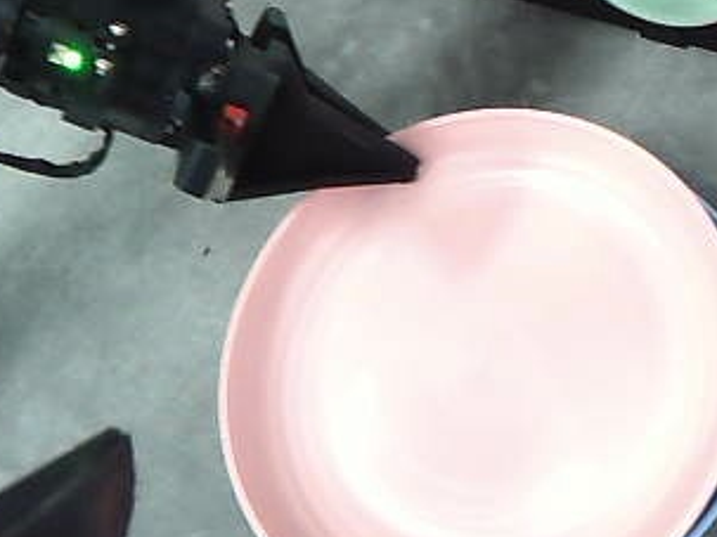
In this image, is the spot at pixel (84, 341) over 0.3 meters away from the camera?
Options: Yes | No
Yes
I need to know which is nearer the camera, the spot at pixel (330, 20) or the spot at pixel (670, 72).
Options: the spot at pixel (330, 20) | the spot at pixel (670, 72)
the spot at pixel (670, 72)
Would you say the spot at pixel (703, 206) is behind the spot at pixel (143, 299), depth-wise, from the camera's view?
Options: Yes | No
No
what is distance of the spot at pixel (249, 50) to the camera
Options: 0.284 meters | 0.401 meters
0.401 meters
